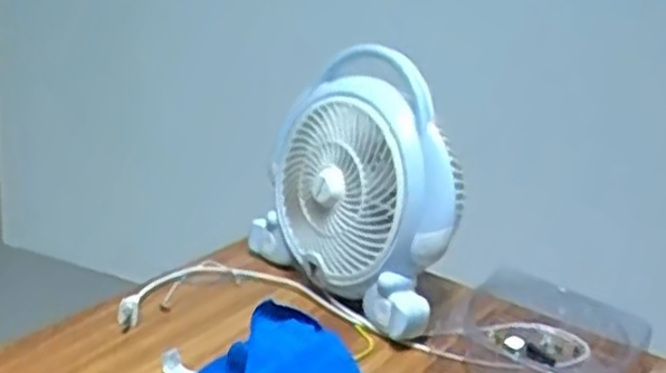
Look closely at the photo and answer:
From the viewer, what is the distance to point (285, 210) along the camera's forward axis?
93.4 centimetres

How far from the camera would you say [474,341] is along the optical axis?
2.646ft

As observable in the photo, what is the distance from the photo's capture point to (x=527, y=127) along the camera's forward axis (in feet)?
2.168

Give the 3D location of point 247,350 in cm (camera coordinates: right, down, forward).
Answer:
(-7.6, 14.6, 72.3)

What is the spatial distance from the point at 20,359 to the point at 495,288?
0.500 metres

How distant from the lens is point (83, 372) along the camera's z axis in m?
0.725

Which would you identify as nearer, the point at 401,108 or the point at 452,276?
the point at 401,108

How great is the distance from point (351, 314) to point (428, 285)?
178 mm

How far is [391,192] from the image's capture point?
83.1cm

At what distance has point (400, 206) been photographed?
82.2 centimetres

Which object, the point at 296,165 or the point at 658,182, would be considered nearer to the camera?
the point at 658,182

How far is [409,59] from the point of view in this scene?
2.703 ft

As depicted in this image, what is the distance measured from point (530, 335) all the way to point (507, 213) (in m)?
0.139

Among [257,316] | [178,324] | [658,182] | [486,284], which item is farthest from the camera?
[486,284]

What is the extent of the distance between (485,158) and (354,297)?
0.697 ft

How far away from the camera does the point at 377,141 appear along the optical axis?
0.845m

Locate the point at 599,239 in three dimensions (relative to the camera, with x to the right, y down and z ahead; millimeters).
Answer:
(248, 49, 761)

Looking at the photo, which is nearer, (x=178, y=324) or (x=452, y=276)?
(x=178, y=324)

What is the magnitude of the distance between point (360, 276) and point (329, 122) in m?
0.170

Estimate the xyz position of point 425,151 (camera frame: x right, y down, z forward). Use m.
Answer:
(0.094, -0.036, 0.829)

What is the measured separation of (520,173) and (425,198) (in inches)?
4.39

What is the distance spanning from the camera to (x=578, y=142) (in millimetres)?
617

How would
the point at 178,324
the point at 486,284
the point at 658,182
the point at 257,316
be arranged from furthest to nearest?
the point at 486,284 → the point at 178,324 → the point at 257,316 → the point at 658,182
